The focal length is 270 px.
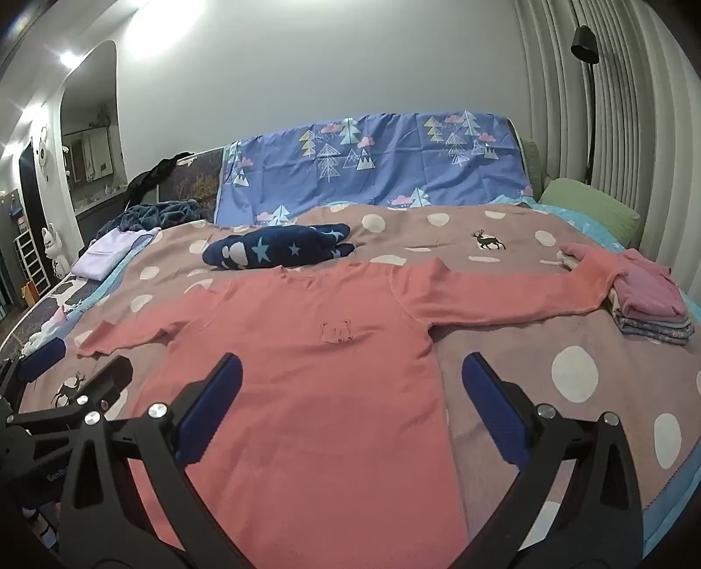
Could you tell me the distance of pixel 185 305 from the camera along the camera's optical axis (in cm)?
43.8

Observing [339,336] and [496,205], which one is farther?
[496,205]

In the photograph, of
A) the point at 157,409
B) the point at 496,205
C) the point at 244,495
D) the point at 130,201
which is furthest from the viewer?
the point at 130,201

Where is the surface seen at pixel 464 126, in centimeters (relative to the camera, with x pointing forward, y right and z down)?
(105.0, 53.9, -71.1)

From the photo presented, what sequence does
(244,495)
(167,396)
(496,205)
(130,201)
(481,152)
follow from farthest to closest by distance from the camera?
(130,201)
(481,152)
(496,205)
(167,396)
(244,495)

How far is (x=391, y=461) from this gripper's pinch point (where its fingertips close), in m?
0.139

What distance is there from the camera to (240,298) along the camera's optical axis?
17.35 inches

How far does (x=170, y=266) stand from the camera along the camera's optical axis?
67.7 cm

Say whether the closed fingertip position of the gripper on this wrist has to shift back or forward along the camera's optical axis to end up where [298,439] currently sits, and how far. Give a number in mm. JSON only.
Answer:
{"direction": "forward", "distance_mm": 86}

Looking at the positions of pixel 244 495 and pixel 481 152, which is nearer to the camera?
pixel 244 495

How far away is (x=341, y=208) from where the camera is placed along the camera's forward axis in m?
0.859

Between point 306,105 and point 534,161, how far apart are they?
3.997 feet

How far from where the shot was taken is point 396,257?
1.672 ft

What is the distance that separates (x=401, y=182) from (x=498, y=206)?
1.460ft

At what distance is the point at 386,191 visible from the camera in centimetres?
109.4

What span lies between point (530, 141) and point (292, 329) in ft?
4.858

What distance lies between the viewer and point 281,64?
1.073 meters

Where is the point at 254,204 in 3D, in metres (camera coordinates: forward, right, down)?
(1.124, -0.430, -0.323)

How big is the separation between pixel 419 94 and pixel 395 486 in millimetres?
1503

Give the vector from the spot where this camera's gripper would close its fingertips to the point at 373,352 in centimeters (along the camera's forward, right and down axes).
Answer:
(17.5, 2.6, 5.2)

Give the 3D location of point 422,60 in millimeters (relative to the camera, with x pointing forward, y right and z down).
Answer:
(1041, 376, -1143)

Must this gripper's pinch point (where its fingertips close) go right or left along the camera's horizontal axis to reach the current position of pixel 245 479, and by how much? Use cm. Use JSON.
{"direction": "left", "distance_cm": 9.5}

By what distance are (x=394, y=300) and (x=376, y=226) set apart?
1.341ft

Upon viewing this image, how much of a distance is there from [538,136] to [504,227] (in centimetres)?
104.1

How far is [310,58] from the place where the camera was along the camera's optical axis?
106.0 cm

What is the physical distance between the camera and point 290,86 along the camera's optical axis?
1130 millimetres

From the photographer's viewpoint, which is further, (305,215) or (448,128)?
(448,128)
